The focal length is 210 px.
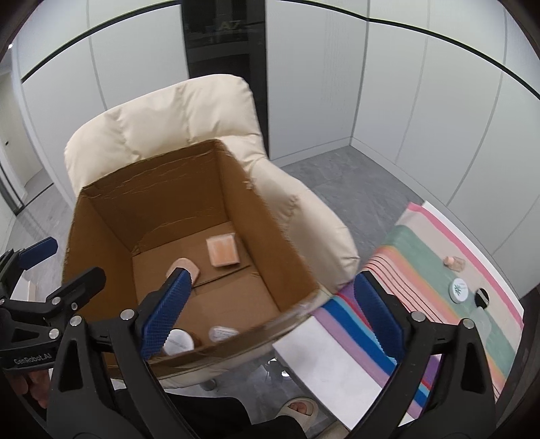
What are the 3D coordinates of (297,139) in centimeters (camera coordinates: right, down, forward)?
(16.7, -45.6, 122.2)

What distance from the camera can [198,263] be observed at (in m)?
0.401

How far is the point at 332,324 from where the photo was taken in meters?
0.285

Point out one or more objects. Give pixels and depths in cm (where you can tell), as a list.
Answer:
- small clear labelled case [221, 333]
- small bottle [454, 262]
- white table [324, 358]: 24.9 cm
- black disc [482, 298]
- silver-lidded round tin [179, 341]: 24.5 cm
- square peach block [222, 251]: 38.8 cm

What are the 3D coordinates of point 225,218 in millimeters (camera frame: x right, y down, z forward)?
(-103, 12, 468)

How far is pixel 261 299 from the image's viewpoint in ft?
1.161

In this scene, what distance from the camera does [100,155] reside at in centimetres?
33.9

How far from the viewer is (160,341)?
6.8 centimetres

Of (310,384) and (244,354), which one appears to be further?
(244,354)

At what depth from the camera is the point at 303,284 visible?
0.621 ft

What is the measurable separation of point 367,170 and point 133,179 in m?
1.351

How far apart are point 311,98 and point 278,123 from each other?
0.827 feet

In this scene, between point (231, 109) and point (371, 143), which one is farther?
point (371, 143)

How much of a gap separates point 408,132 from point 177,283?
4.550 feet

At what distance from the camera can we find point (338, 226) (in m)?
0.331

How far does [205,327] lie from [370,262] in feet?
1.072

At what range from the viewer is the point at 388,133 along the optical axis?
115.1 centimetres

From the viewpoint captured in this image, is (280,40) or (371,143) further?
(371,143)
